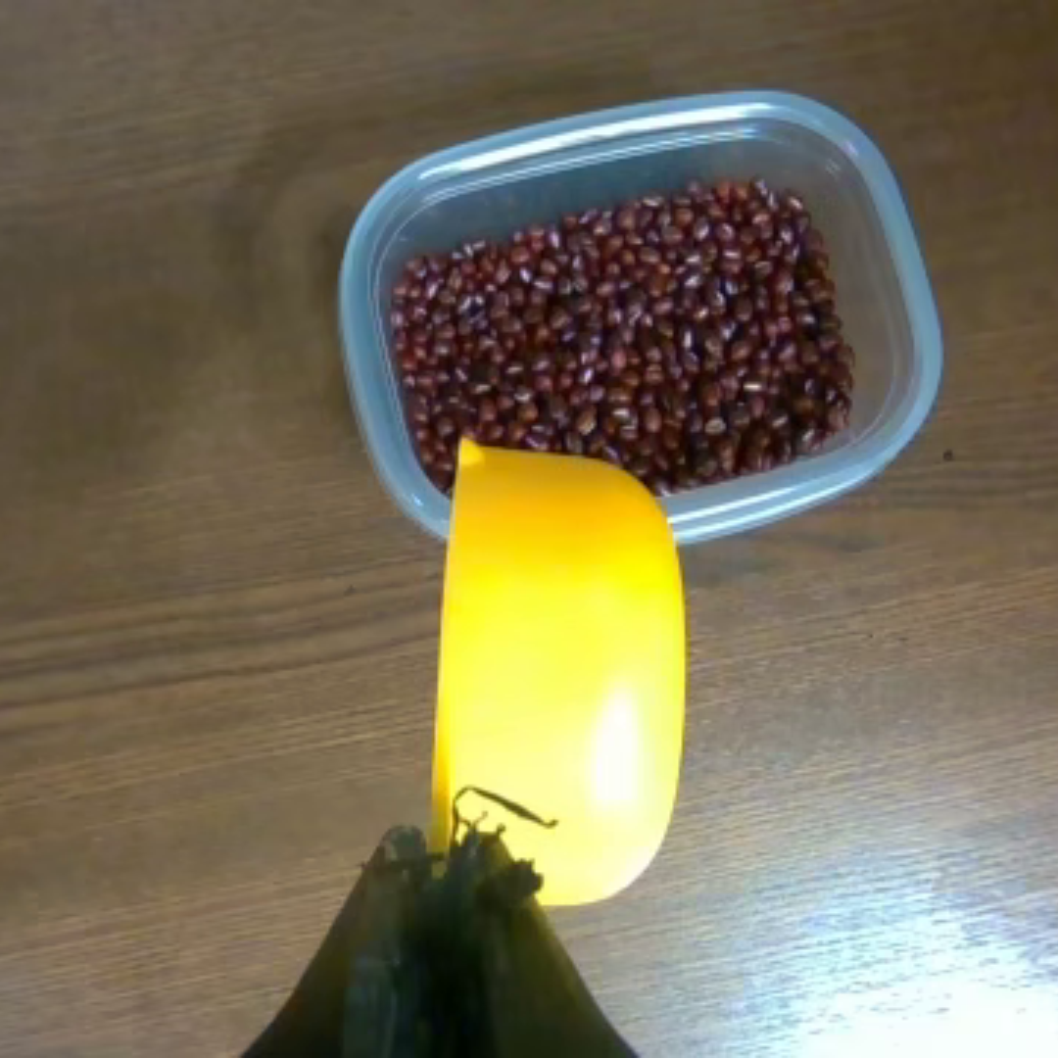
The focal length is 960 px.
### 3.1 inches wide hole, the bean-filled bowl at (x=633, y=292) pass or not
nope

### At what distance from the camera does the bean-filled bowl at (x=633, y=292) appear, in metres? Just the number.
0.293

